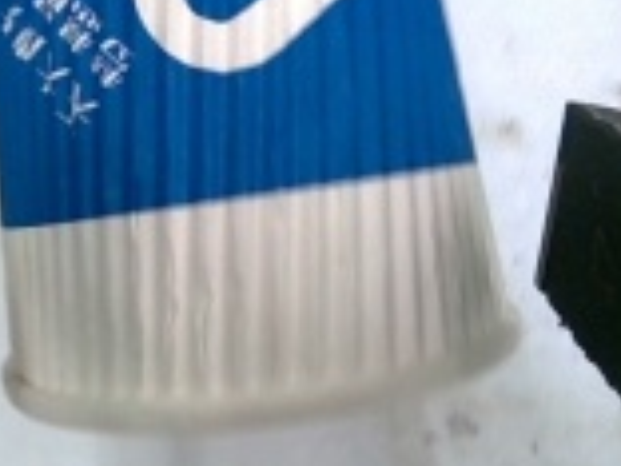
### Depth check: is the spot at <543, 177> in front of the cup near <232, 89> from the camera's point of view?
no

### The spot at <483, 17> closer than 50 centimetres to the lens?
yes

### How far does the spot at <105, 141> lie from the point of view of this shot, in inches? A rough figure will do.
around 4 inches

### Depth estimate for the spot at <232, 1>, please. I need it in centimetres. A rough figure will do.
around 11 centimetres

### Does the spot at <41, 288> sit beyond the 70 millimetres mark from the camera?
yes

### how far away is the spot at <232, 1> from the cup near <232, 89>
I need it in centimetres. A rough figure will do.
around 1 centimetre

